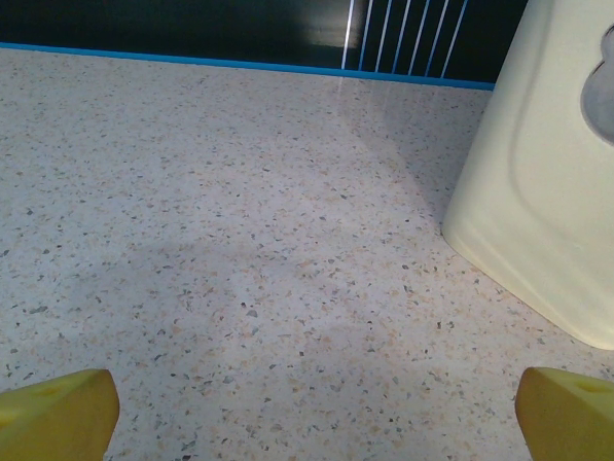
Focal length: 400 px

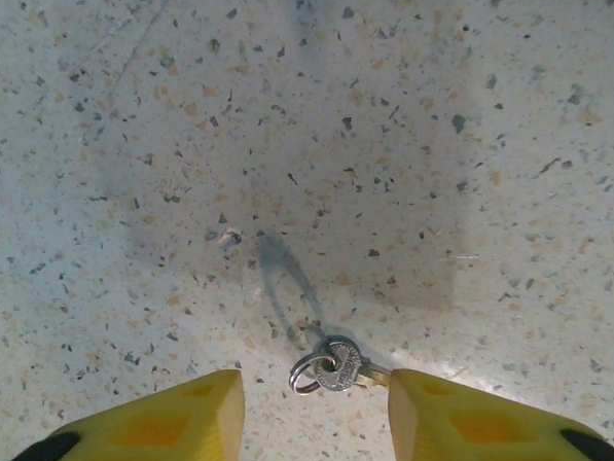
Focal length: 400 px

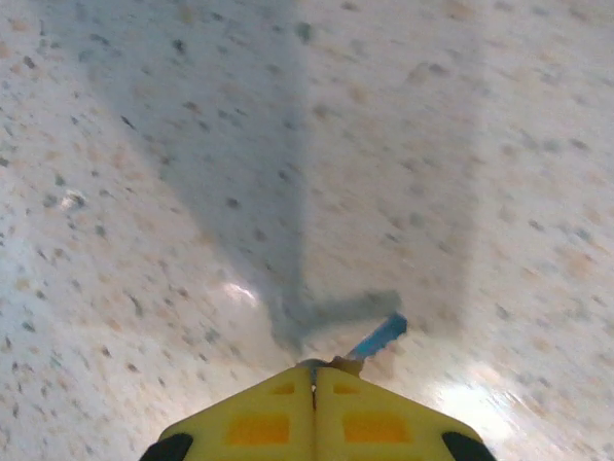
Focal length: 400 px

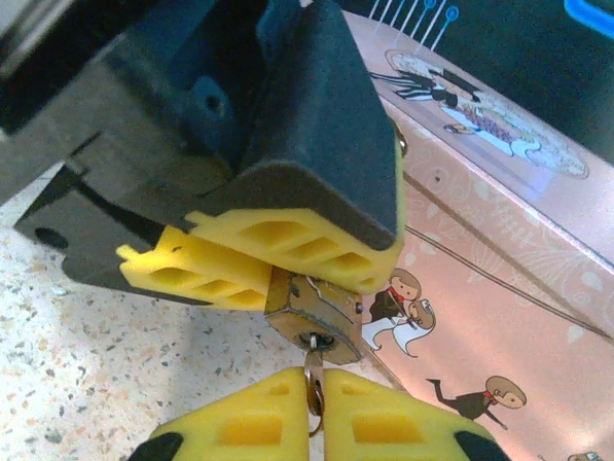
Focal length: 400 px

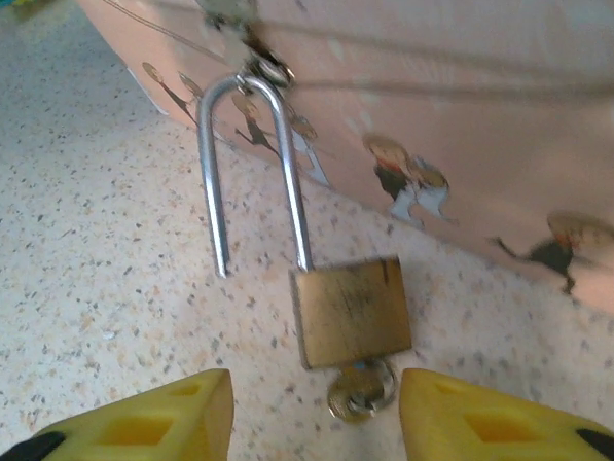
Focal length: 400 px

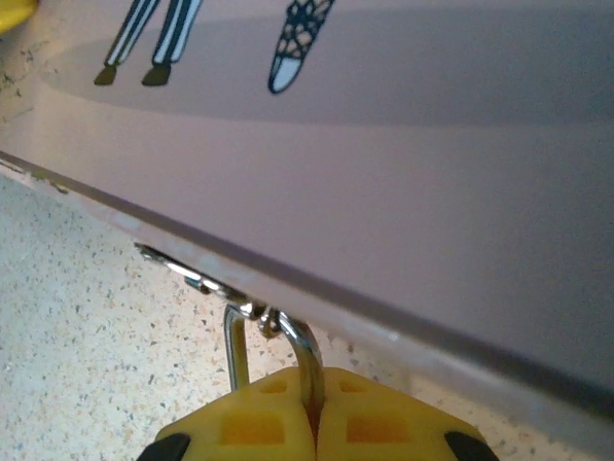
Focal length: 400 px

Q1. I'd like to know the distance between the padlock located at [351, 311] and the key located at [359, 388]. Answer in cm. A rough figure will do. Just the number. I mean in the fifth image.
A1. 2

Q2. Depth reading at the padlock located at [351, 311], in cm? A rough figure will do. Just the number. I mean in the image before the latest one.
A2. 10

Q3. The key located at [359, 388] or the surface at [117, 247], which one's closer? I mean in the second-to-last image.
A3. key located at [359, 388]

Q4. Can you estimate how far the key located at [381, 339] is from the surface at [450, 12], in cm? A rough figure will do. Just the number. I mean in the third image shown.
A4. 7

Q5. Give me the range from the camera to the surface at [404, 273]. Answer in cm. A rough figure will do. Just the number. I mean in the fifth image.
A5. 13

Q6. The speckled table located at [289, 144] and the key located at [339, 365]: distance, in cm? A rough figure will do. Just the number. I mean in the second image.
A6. 7

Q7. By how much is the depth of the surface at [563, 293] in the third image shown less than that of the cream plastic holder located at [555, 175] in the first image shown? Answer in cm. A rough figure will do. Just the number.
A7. 9

